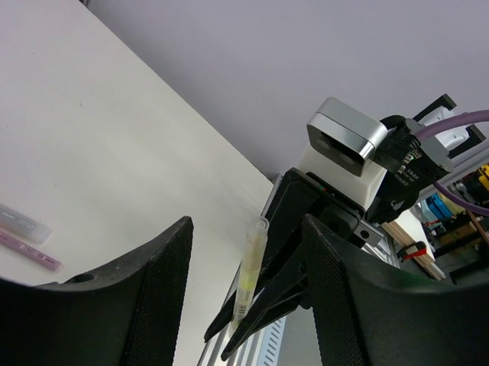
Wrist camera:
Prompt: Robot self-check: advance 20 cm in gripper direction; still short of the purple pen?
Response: No

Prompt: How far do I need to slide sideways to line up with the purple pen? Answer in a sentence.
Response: To line the gripper up with the purple pen, it needs to move 27.2 cm left.

